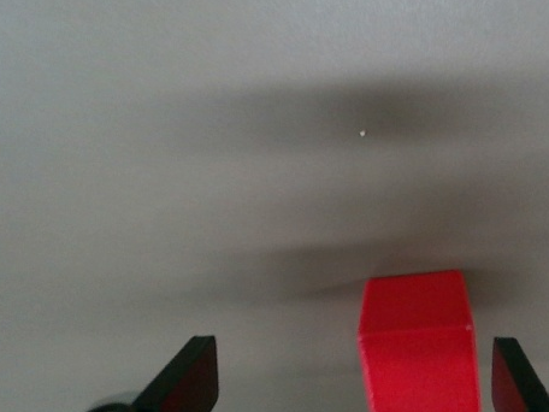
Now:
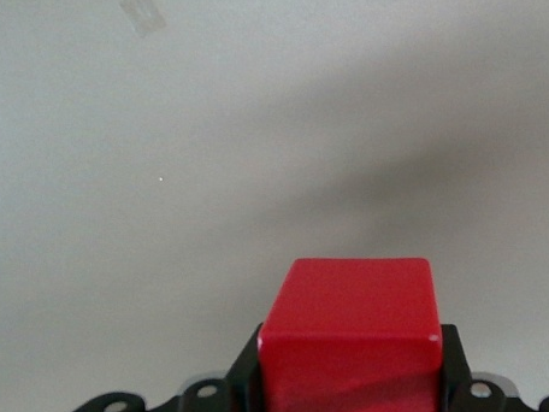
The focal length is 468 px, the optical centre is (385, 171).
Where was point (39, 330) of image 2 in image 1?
[71, 317]
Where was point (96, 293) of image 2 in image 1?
[183, 286]
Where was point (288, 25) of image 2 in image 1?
out of view
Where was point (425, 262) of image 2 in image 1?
moved
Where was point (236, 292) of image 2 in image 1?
hidden
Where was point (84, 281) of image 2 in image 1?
[171, 261]
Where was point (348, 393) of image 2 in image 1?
moved
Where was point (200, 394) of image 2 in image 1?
on the gripper
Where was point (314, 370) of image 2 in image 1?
moved
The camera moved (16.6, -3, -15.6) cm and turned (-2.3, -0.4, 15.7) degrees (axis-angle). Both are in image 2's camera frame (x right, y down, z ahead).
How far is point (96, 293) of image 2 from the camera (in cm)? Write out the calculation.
Same point in image 1: (183, 286)
Lens distortion: small
With the camera's turn undone = (183, 286) rotated by (2.3, 0.4, -15.7) degrees = (225, 315)
Parallax in x = 225 − 96 = 129 px
Pixels from centre = 225 − 385 = -160 px
Depth = (focal length × move right − pixels from centre × move ahead) / parallax = (468 × 16.6 − (-160) × (-15.6)) / 129 = (7768.8 − 2496) / 129 = 5272.8 / 129 = 40.9 cm
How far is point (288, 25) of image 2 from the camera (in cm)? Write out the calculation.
Same point in image 1: out of view, so can't triangulate
Depth ≈ 34.2 cm
